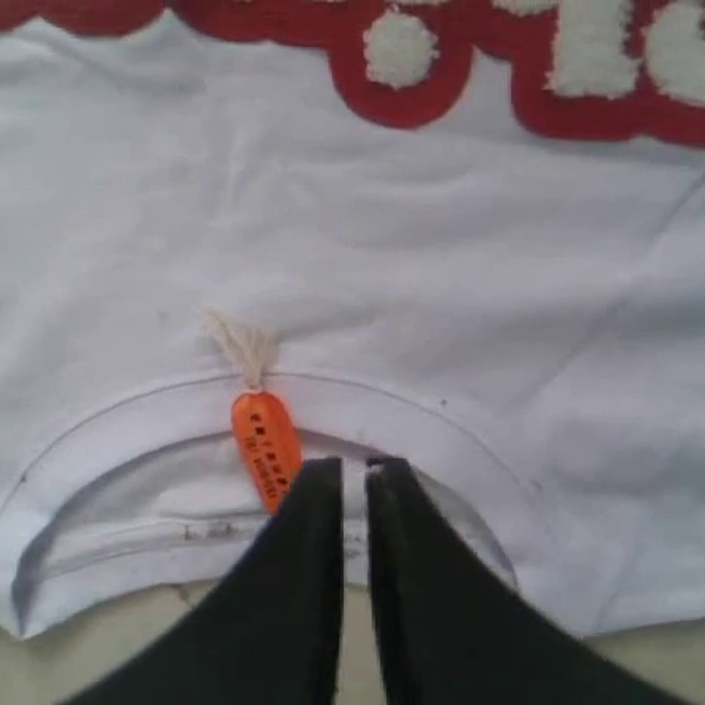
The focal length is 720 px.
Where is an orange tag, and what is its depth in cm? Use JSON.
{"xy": [265, 432], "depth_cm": 23.1}
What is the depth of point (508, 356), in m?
0.229
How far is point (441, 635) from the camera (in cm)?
6.9
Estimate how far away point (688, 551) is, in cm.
24.5
